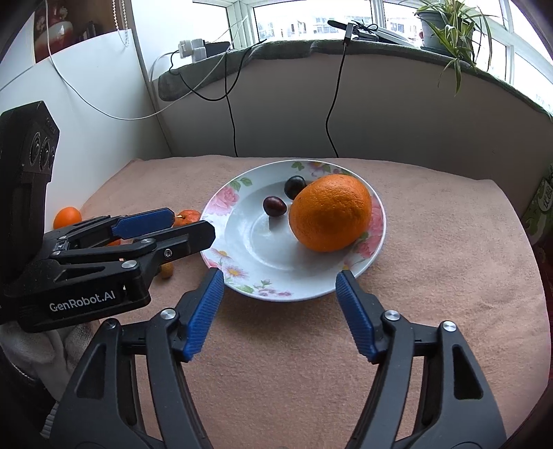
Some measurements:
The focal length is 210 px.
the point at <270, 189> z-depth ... 255 mm
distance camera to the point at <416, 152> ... 375 mm
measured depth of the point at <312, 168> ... 252 mm
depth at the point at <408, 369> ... 43 mm
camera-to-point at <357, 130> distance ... 389 mm
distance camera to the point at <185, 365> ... 129 mm
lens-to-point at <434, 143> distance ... 345 mm
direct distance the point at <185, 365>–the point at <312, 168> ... 247 mm
